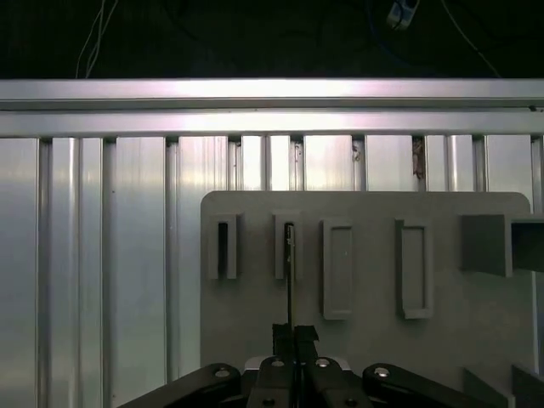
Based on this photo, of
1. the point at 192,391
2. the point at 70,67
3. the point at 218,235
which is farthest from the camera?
the point at 70,67

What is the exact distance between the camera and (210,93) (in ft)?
0.704

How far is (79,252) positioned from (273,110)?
0.152 metres

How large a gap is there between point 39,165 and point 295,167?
16.3 centimetres

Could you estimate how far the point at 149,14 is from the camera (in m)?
1.059

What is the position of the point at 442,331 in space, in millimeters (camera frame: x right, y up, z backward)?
(106, -76, -206)

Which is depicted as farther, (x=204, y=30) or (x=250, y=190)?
(x=204, y=30)

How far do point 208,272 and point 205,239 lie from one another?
27mm

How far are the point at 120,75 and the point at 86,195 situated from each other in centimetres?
99.7

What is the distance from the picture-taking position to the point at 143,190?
0.213 meters

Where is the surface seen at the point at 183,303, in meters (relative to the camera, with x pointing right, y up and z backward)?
(-0.054, -0.059, -0.209)

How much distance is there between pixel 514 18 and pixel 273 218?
134.5 cm

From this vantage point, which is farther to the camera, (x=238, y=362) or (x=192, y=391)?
(x=238, y=362)

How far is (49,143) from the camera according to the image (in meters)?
0.216

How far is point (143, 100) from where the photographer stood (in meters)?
0.212

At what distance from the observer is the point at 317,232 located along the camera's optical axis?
20.4 centimetres

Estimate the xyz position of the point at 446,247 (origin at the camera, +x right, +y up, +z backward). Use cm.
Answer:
(10.9, -2.4, -20.8)

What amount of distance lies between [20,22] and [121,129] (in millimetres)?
1223

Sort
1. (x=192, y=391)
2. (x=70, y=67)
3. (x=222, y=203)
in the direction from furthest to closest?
(x=70, y=67), (x=222, y=203), (x=192, y=391)

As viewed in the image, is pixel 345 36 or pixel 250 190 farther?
pixel 345 36

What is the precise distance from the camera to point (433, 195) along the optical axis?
0.209 metres

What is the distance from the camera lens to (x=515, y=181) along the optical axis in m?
0.218

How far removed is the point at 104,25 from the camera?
105.7 cm
